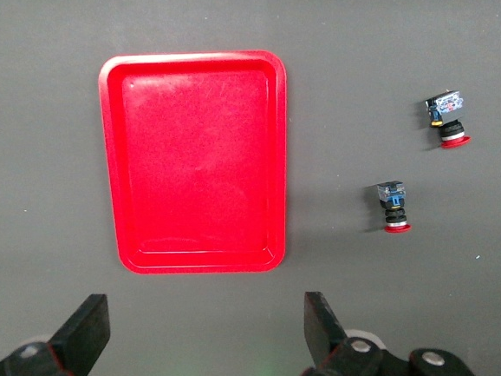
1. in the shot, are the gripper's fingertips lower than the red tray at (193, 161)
Yes.
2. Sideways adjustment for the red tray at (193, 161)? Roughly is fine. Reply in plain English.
Should be 5 centimetres left.
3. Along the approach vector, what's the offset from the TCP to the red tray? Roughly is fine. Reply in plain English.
Approx. 37 centimetres.
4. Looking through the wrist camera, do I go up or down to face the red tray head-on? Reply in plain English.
Looks like up.
